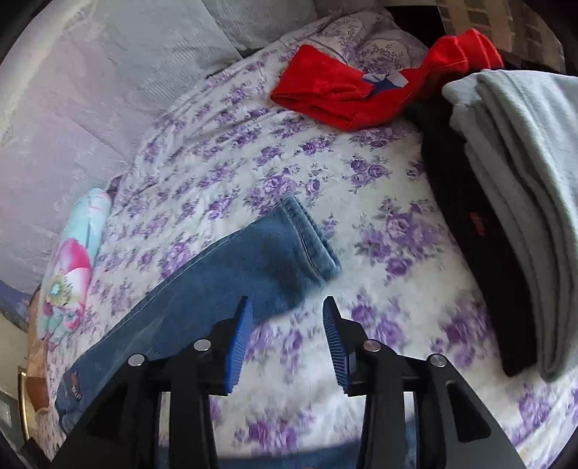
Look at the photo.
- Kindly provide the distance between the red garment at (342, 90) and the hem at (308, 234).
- 27.8 cm
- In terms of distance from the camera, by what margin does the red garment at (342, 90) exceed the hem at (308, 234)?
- 11.4 cm
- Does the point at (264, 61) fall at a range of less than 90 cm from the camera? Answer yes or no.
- yes
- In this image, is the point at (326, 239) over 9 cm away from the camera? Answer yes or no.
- yes
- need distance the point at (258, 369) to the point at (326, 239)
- 12.6 cm
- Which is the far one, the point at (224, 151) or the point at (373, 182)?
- the point at (224, 151)
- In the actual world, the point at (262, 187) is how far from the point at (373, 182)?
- 13.8 cm
